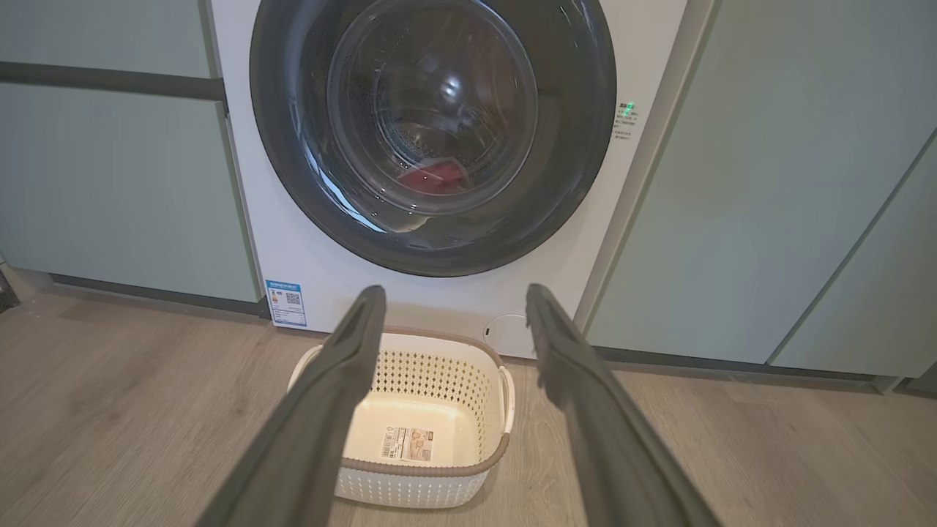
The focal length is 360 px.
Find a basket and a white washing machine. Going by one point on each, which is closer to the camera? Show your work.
Basket: at (434, 412), depth: about 65.9 cm
White washing machine: at (437, 116), depth: about 54.2 cm
Comparison: 54.2 < 65.9
Closer to the camera: white washing machine
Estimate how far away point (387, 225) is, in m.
0.592
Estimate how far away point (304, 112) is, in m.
0.528
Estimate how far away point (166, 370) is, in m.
0.695
